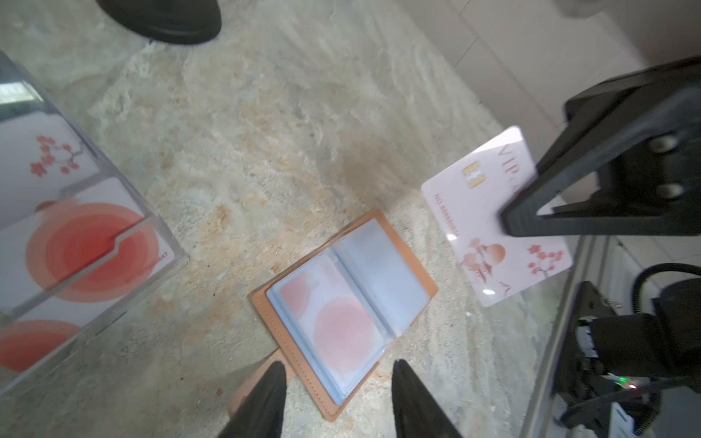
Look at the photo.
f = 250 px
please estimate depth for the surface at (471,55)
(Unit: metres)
Roughly 0.528 m from the viewpoint.
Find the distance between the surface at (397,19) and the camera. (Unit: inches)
The surface at (397,19) sits about 18.4 in away.
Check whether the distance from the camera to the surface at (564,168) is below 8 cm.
no
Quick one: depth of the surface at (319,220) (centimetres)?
Its depth is about 22.6 cm.
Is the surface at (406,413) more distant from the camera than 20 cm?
no
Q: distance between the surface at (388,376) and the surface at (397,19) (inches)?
approx 22.0 in
